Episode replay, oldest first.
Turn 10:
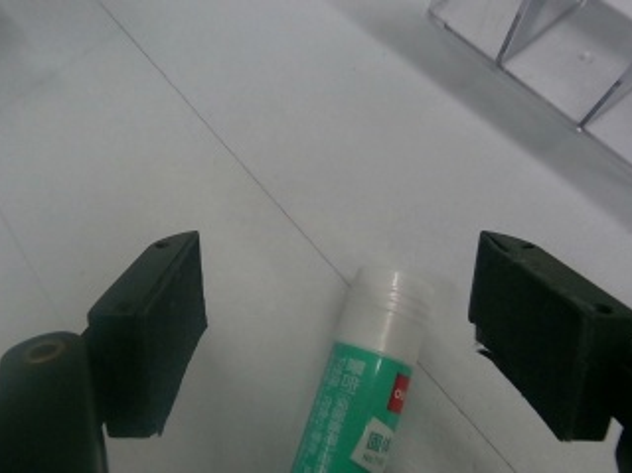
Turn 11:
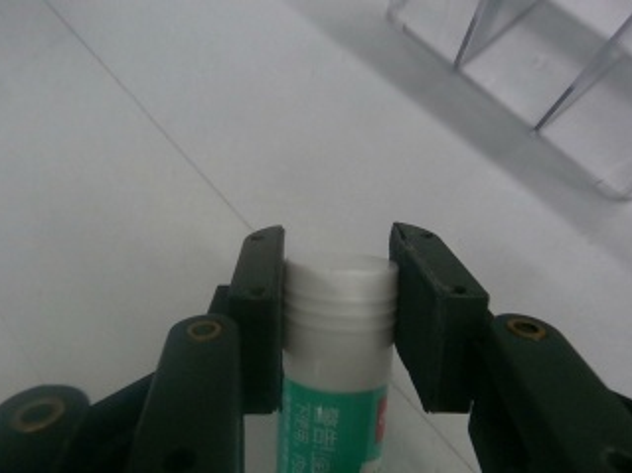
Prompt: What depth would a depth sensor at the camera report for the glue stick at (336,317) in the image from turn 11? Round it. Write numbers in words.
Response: Three inches.

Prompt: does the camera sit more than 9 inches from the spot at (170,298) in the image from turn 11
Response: No.

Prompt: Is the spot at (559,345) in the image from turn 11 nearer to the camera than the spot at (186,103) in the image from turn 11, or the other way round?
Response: The spot at (559,345) in the image from turn 11.

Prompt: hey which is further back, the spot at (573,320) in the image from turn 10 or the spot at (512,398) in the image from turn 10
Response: The spot at (512,398) in the image from turn 10.

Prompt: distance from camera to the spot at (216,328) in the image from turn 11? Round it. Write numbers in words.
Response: Three inches.

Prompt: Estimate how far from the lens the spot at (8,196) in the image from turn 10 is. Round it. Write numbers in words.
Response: Seven inches.

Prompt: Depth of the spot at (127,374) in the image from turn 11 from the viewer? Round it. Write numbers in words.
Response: Six inches.

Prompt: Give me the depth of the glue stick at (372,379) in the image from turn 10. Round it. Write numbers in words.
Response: Five inches.

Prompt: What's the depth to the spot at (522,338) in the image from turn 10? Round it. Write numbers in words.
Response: Three inches.

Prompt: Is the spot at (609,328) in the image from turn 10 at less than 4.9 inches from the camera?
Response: Yes.

